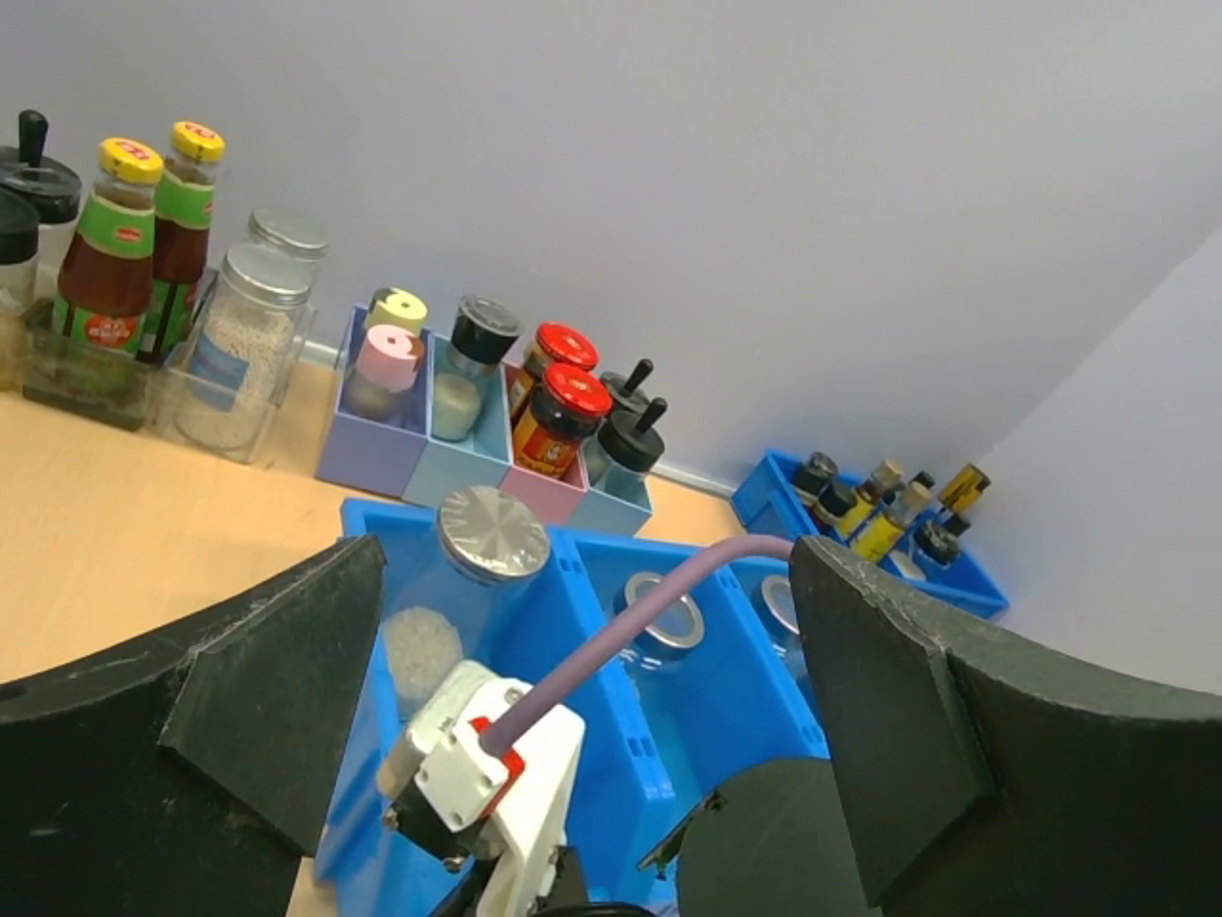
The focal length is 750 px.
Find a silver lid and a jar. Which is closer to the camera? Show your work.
Silver lid: at (493, 535), depth: about 41.7 cm
Jar: at (569, 402), depth: about 62.2 cm
Compare the depths: 41.7 < 62.2
Closer to the camera: silver lid
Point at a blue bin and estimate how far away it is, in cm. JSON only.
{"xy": [384, 877], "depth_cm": 32.2}
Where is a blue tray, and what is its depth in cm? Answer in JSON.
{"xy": [766, 505], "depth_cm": 88.0}
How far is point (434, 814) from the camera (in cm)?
18.5
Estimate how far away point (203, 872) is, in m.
0.086
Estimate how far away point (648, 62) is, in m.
0.627
